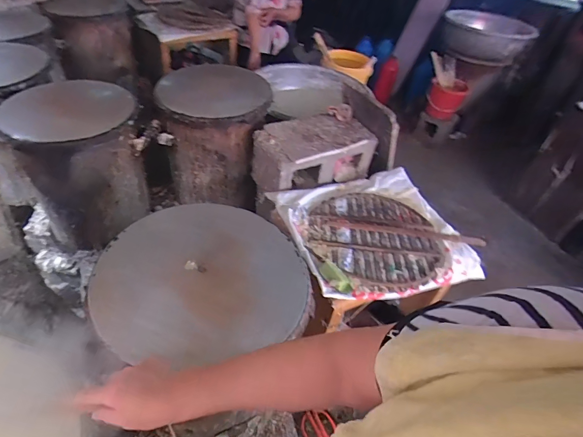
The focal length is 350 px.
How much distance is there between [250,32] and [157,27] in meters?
0.537

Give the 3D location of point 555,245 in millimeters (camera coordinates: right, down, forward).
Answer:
(1415, 150, 1982)

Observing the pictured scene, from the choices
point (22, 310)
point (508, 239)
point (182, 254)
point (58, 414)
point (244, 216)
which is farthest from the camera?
point (508, 239)

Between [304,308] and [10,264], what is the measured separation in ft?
2.142

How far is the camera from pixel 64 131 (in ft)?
3.302

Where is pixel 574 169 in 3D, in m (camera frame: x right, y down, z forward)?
(1.386, -0.238, 1.829)

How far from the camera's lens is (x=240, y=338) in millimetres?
549

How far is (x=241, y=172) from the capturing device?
127.4 cm

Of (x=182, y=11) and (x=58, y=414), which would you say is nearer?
(x=58, y=414)

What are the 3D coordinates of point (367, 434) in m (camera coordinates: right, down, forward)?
(0.057, 0.162, 0.263)

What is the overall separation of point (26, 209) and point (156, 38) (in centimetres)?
120.4

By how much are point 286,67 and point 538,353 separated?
1.744m

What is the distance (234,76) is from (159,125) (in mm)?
313

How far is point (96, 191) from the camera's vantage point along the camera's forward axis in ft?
3.615

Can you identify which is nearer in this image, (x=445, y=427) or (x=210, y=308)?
(x=445, y=427)

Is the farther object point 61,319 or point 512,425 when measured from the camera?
point 61,319

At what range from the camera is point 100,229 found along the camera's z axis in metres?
1.196

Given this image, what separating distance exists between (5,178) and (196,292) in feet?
3.931

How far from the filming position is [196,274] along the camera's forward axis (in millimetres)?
609

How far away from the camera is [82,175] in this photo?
3.382 ft

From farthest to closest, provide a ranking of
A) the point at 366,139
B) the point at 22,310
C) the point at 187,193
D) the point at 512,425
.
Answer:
1. the point at 187,193
2. the point at 366,139
3. the point at 22,310
4. the point at 512,425

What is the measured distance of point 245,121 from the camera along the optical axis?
1.132 meters

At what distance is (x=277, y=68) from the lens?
5.642ft
